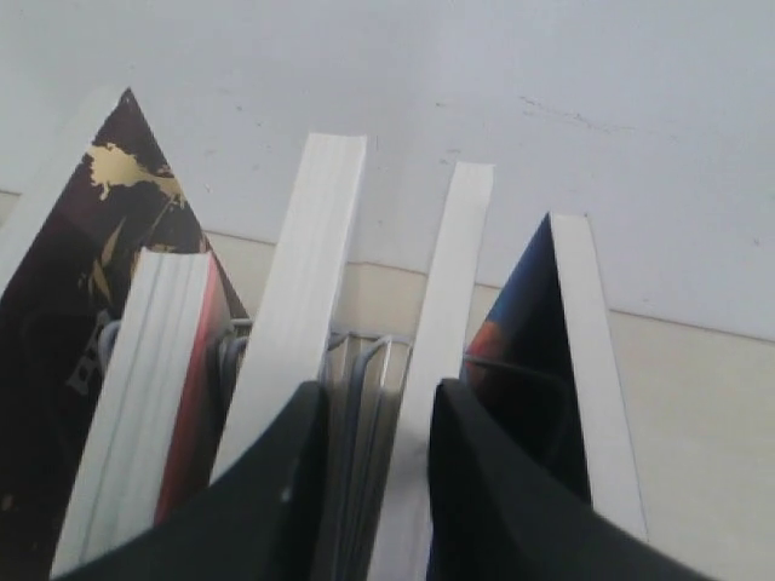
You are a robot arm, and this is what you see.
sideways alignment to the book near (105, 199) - left: 8.5 cm
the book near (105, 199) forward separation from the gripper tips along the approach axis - 8.1 cm
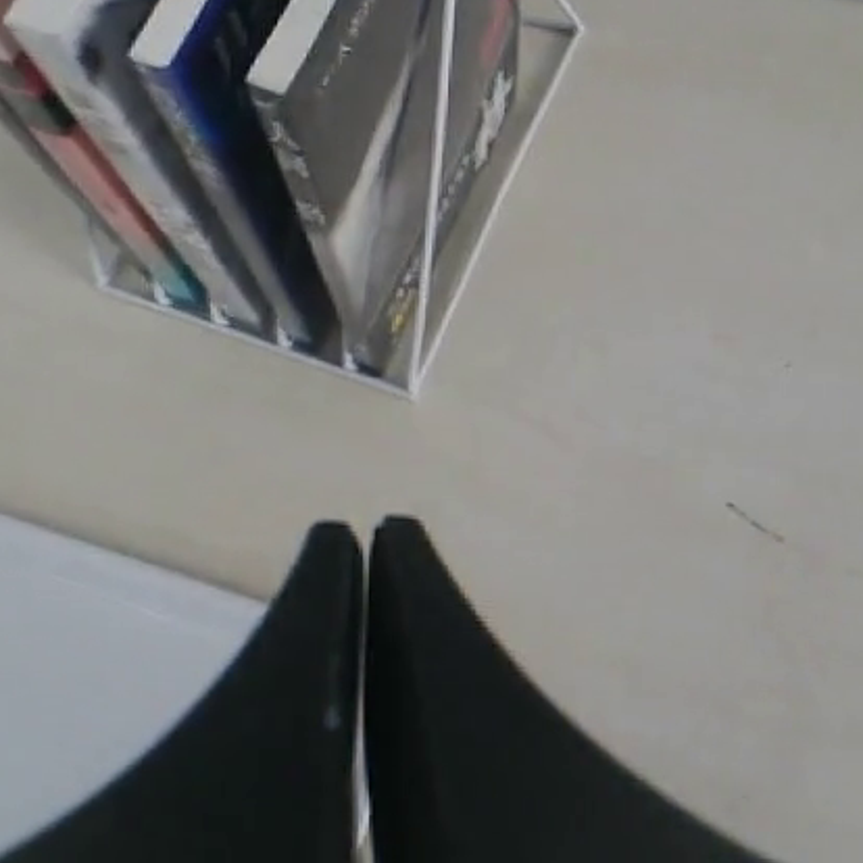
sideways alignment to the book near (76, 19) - left: 7.1 cm
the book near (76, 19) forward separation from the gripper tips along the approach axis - 16.7 cm
